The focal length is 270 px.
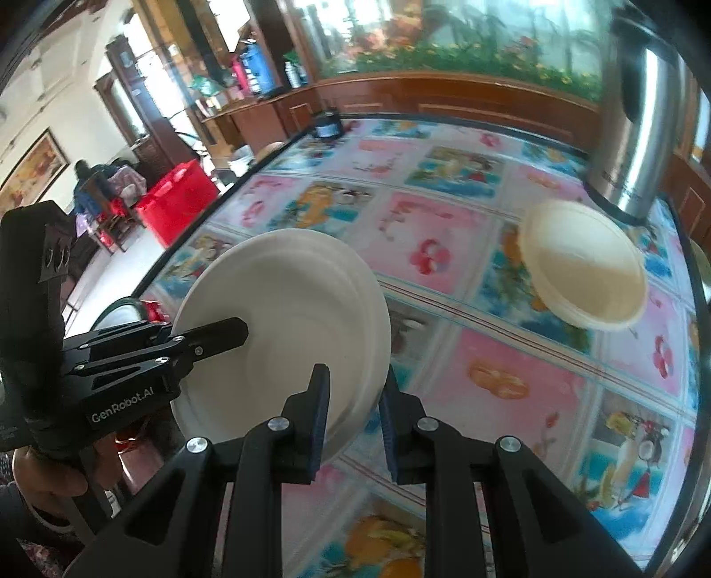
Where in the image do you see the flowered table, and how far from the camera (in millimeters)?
[511, 356], 192 millimeters

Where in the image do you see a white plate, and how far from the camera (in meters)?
(289, 303), 0.165 meters

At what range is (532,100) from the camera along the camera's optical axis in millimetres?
655

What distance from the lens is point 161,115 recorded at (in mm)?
2251

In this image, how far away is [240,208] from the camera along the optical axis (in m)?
0.418

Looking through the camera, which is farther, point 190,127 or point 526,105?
point 190,127

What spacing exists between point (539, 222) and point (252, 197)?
0.426m

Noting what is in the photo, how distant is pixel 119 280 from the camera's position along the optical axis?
76.44 inches

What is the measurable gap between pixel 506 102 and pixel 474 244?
979 millimetres

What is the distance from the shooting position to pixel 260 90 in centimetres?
124.1

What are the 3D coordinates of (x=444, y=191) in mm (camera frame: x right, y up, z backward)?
(117, 139, -318)

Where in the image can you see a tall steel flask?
(636, 134)

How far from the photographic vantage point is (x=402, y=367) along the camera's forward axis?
21.3cm

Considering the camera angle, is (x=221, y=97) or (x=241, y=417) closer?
(x=241, y=417)

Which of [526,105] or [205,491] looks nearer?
[205,491]

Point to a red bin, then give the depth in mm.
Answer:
(173, 205), 590 mm

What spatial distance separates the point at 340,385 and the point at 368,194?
0.281 meters

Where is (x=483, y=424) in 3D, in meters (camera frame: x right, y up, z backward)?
(0.096, -0.091, -0.171)

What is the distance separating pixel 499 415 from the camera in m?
0.171

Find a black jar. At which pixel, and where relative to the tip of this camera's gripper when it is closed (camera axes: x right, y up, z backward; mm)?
(328,125), offset (-50, 381, -327)

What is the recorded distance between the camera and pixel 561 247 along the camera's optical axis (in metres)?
0.224

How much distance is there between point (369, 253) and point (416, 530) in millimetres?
260
